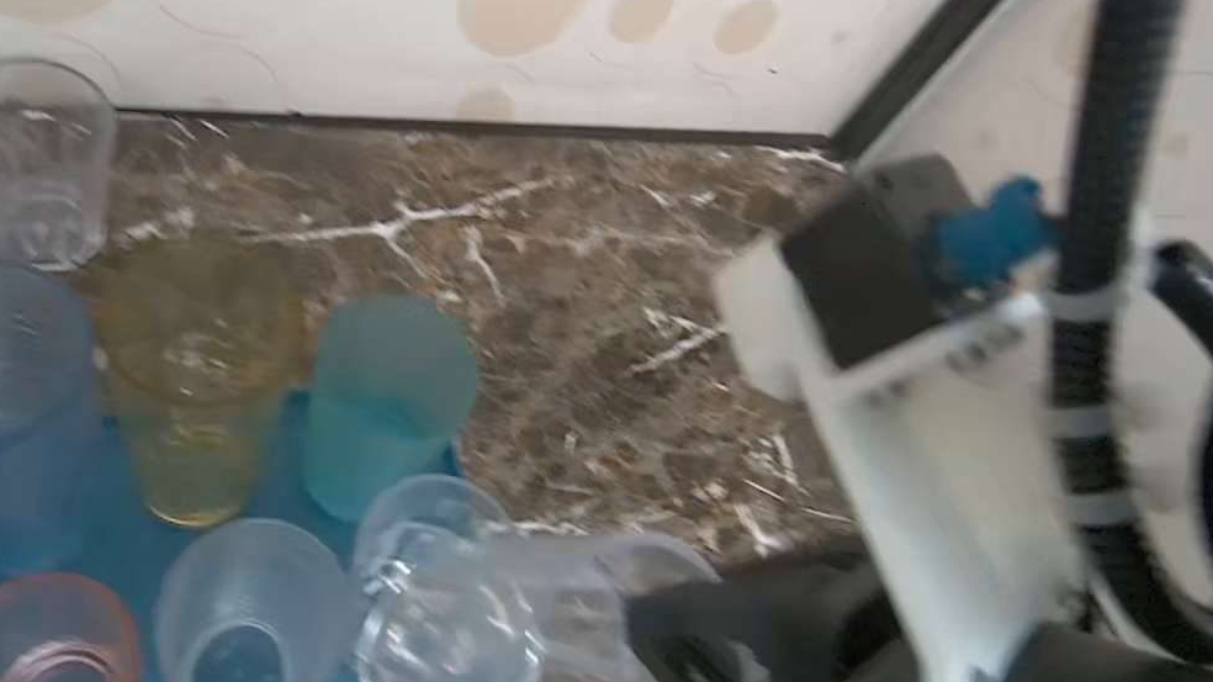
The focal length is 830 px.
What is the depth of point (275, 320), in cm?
37.9
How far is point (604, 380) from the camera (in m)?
0.60
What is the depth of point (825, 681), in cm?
17.1
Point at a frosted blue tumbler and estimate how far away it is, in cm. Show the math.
Position in the image: (396, 382)
Opposite edges: (310, 403), (466, 415)
Apparent size = √((466 - 310)² + (415 - 403)²) = 156 px
Physical size ≈ 7.6 cm
Distance from the camera = focal length × physical size / apparent size = 830 × 7.6 / 156 = 40.4 cm
